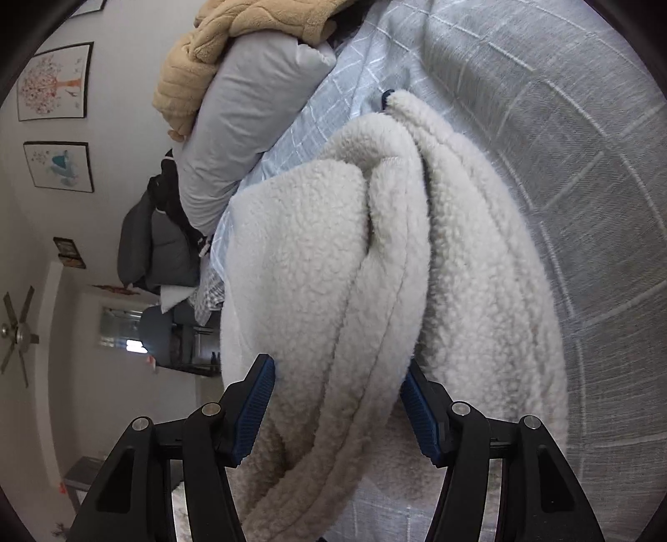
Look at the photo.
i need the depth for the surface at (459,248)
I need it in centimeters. 9.9
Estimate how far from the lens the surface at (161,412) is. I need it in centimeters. 249.7
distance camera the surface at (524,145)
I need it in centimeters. 10.4
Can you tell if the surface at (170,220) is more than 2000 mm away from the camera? No.
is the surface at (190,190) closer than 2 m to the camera Yes.
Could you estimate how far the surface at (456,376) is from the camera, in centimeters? 9.7
